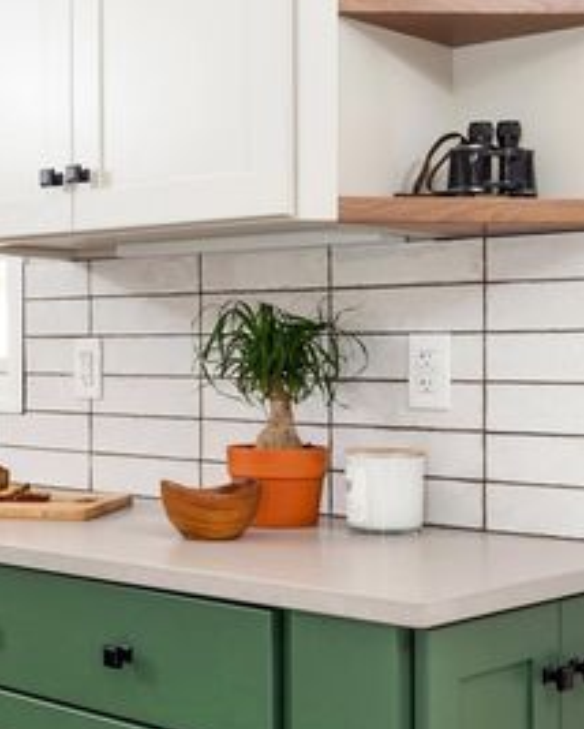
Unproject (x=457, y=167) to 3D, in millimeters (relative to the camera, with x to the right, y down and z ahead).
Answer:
(235, -280, 2088)

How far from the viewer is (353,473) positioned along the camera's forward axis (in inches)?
85.5

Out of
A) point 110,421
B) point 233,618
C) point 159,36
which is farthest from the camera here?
point 110,421

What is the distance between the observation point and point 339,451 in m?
2.42

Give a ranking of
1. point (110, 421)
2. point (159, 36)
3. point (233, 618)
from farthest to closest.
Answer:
point (110, 421) → point (159, 36) → point (233, 618)

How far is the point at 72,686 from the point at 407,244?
0.89m

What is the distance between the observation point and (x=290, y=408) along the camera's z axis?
2327 millimetres

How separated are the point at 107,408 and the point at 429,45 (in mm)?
1004

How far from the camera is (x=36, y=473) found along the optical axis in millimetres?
2964

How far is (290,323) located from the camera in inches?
91.4

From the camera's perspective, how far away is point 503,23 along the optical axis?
6.96ft

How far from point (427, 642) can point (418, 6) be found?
90 centimetres

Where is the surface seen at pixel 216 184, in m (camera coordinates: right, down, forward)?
(-0.11, -0.26, 2.08)

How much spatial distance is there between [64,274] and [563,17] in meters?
1.23

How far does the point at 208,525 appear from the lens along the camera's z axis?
6.76ft

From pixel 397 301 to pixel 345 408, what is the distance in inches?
8.1

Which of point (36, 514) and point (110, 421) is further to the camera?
point (110, 421)

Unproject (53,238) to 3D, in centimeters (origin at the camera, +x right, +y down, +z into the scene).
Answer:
(-40, -21, 242)

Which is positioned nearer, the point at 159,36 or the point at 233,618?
the point at 233,618

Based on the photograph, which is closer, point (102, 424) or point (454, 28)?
point (454, 28)

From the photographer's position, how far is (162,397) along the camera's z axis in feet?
8.88

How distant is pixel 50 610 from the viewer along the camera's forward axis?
196cm

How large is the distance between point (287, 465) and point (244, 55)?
0.62m
